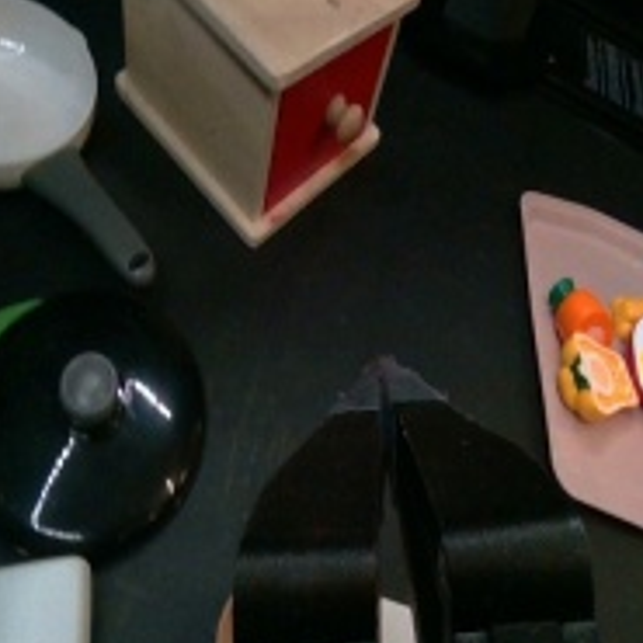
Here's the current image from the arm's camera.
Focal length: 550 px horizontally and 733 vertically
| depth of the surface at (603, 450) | 0.388 meters |
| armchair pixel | not in this picture |
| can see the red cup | no |
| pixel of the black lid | (78, 446) |
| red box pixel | (255, 29) |
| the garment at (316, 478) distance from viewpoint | no garment visible |
